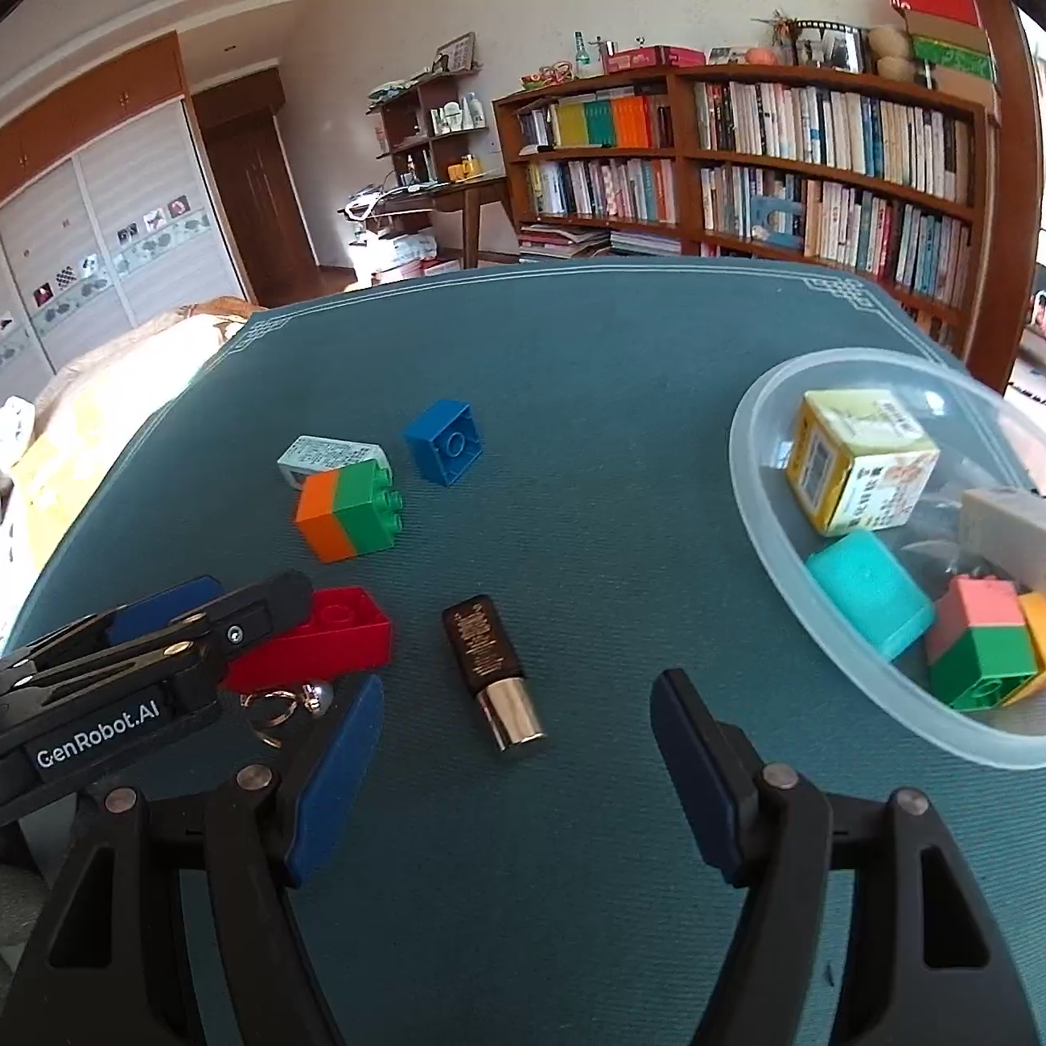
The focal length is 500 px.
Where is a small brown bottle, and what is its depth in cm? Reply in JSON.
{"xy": [490, 667], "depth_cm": 15.8}
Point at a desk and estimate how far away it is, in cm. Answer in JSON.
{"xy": [605, 386], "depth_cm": 28.3}
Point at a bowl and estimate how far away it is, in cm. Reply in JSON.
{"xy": [768, 514], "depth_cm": 14.9}
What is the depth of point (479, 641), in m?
0.165
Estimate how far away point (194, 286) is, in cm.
240.4
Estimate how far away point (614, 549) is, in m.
0.202
